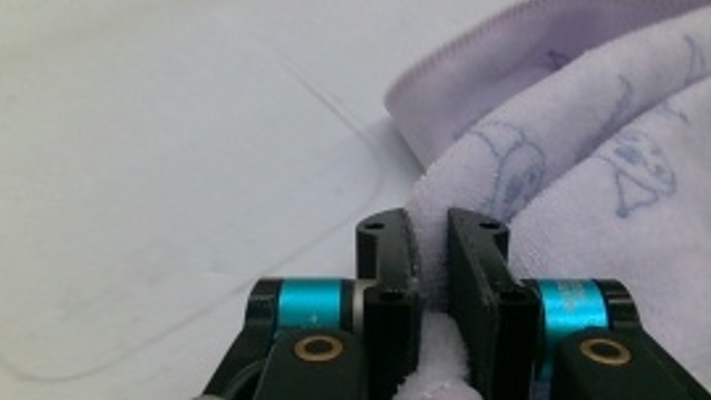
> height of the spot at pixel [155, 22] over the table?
0.0 inches
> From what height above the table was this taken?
6.3 inches
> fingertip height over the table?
2.6 inches
